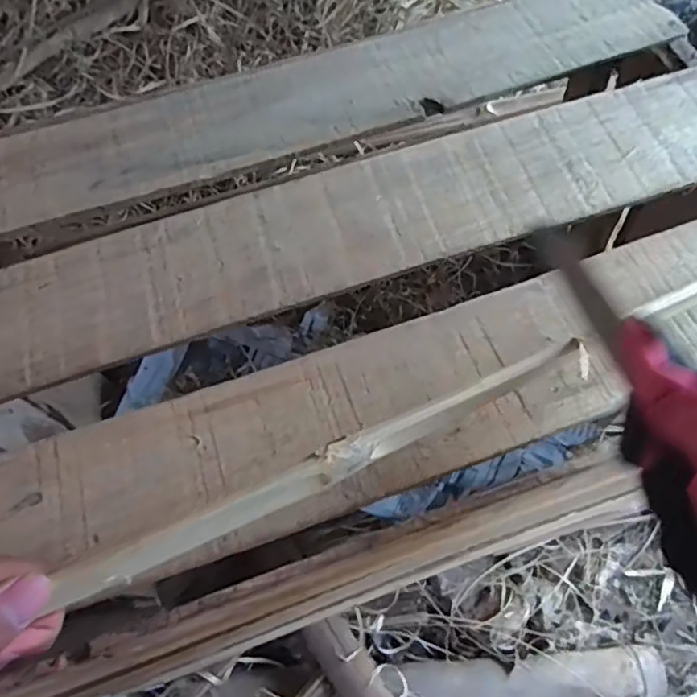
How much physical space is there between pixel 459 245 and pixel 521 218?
4.5 cm

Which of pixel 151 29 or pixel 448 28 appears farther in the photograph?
pixel 151 29

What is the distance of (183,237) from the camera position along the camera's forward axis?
381 millimetres

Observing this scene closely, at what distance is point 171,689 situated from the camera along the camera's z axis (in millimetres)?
591

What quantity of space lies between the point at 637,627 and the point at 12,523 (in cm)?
64.8

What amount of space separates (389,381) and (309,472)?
0.314ft

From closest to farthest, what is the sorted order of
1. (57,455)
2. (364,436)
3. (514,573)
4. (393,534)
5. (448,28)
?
(364,436), (393,534), (57,455), (448,28), (514,573)

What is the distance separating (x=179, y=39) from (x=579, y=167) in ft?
2.08

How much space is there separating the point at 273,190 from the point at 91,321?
13.8 cm

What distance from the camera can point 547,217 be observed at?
361 millimetres

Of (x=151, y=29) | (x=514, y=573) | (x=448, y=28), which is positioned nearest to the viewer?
(x=448, y=28)

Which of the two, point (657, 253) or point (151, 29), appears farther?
point (151, 29)

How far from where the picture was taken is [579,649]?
613 mm

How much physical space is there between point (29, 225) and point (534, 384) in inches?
13.24

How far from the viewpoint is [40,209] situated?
0.40m

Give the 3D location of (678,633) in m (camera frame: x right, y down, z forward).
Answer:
(0.380, 0.326, 0.642)

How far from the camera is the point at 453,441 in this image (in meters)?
0.31

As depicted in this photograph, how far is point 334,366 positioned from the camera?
0.33 m

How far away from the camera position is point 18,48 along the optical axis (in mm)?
836

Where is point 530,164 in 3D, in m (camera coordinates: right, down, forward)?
(0.122, -0.122, 0.380)

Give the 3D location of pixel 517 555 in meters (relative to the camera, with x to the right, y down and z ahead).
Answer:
(0.196, 0.237, 0.655)

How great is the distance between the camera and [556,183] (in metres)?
0.37

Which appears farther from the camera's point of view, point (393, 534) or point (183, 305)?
point (183, 305)
